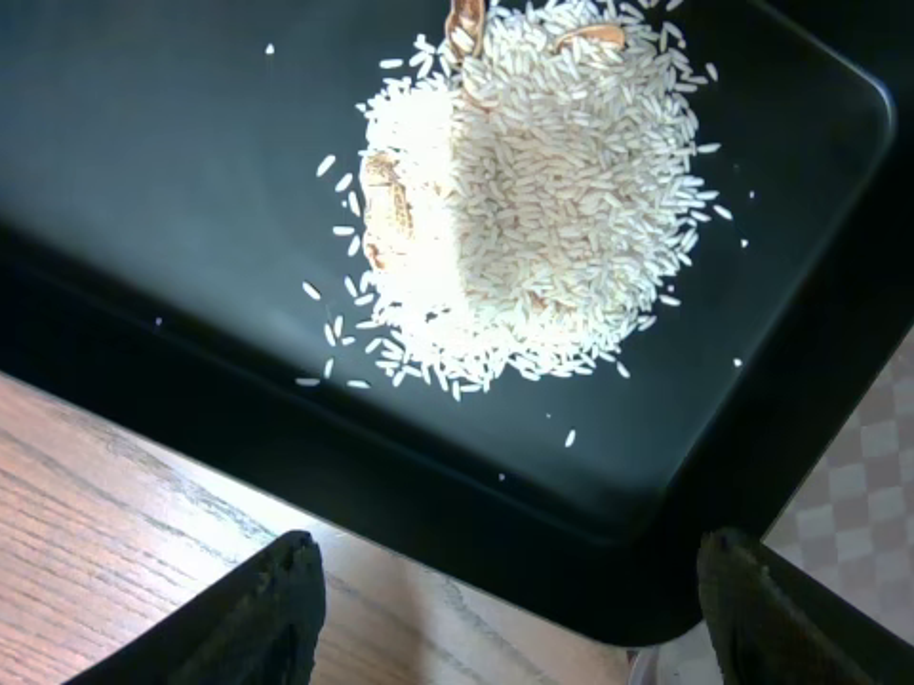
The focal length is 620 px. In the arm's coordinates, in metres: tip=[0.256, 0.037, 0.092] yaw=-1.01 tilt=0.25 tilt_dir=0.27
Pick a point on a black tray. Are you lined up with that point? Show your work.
Black tray: pixel (115, 206)
Where the gripper would land: (480, 383)
Gap right in the picture ~ -0.105 m
Gap up in the picture ~ 0.053 m
Picture right, in the arm's axes = (cos(yaw), sin(yaw)) = (cos(-1.01), sin(-1.01)) = (0.532, -0.847)
Picture up, in the arm's axes = (-sin(yaw), cos(yaw)) = (0.847, 0.532)
Move = gap right * picture right + gap up * picture up = -0.105 * (0.532, -0.847) + 0.053 * (0.847, 0.532) = (-0.011, 0.117) m
New position = tip + move = (0.256, 0.037) + (-0.011, 0.117) = (0.245, 0.154) m
Distance to move = sqrt((-0.011)**2 + 0.117**2) = 0.118 m
Lined up (within 0.02 m)? 0.118 >= 0.02, so no
